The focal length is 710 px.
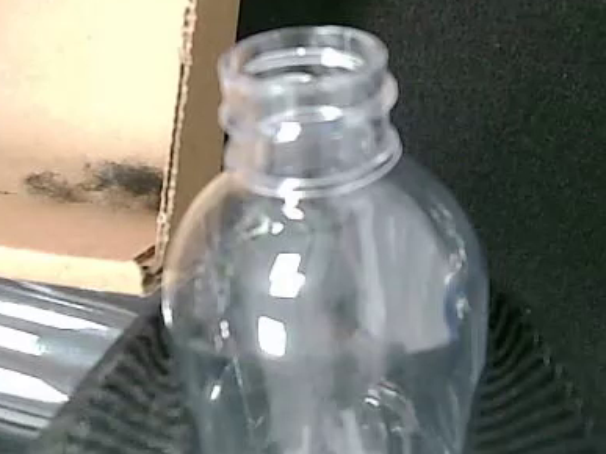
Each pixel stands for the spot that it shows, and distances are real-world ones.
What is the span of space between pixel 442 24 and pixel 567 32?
0.100 ft

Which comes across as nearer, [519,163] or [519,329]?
[519,329]

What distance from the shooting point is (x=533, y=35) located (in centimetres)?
16.7

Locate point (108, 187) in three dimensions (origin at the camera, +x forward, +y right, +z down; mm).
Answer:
(179, -47, -10)

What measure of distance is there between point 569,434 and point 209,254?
0.056 m

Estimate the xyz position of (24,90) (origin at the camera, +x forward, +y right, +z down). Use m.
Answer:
(0.180, -0.067, -0.033)

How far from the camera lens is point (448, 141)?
173 millimetres

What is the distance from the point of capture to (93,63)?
0.579ft

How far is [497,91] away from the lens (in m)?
0.170

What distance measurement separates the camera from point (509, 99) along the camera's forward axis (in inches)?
6.69

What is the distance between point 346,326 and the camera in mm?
100

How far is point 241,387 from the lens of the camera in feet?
0.336

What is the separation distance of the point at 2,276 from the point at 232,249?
5.6 cm

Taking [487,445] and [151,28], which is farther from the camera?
[151,28]

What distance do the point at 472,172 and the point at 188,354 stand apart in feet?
0.311

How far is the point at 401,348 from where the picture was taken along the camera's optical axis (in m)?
0.101

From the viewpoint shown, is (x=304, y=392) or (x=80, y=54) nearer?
(x=304, y=392)

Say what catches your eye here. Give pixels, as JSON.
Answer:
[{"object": "clear bottle", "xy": [326, 268]}]
